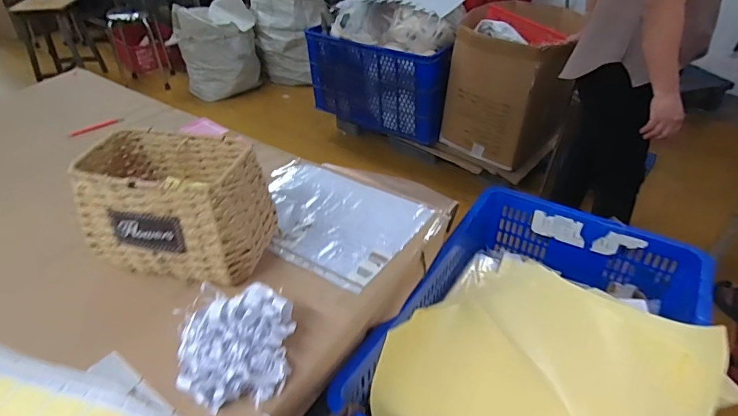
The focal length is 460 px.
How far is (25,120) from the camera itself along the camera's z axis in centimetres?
126.8

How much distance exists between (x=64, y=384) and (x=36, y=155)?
1.109 metres

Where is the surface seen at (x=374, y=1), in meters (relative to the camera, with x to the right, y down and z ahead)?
(0.021, -0.849, 1.904)

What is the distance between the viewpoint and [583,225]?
0.902 meters

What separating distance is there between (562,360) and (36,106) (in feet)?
4.700

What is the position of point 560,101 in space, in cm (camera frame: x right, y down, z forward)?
(71.0, -39.5, 171.0)

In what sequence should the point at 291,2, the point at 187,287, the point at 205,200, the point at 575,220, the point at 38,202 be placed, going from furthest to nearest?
the point at 291,2 > the point at 38,202 > the point at 575,220 > the point at 187,287 > the point at 205,200

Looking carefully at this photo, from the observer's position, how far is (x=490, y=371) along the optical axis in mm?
749

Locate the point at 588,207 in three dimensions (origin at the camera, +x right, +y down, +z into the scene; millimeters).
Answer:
(754, -1, 1586)

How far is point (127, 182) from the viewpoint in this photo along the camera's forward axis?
57.2cm

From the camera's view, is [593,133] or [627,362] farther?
[593,133]

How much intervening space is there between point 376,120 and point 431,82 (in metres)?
0.353

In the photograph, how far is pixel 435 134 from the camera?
6.554ft

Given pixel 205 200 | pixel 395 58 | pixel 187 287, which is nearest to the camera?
pixel 205 200

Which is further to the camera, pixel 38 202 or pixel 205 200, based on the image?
pixel 38 202

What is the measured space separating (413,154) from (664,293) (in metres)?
1.496

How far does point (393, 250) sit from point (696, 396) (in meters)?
0.419

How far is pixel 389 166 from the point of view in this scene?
7.588 ft

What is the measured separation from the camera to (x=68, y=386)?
519 millimetres

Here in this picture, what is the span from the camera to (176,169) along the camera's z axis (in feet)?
2.391

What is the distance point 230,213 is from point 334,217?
213 millimetres

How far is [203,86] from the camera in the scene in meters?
2.534

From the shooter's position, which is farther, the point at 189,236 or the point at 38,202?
the point at 38,202
